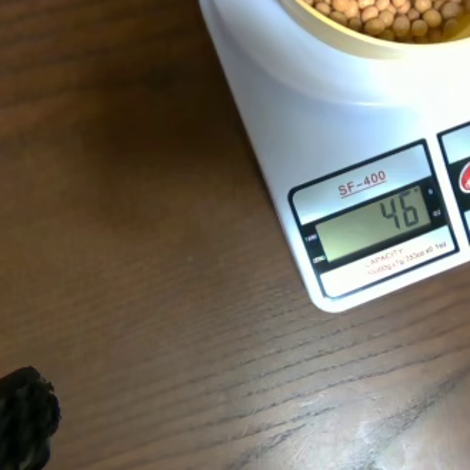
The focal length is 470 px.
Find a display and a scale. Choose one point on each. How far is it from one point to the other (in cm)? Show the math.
Display: at (389, 217), depth ≈ 21.2 cm
Scale: at (426, 153), depth ≈ 21.0 cm
Gap across the image ≈ 3.3 cm
Depth gap = 21.2 − 21.0 = 0.2 cm
Straight-line distance = √(gap across the image² + depth gap²) = √(3.3² + 0.2²) = 3.3 cm
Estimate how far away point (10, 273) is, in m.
0.222
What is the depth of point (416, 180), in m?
0.211
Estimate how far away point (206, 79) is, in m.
0.226
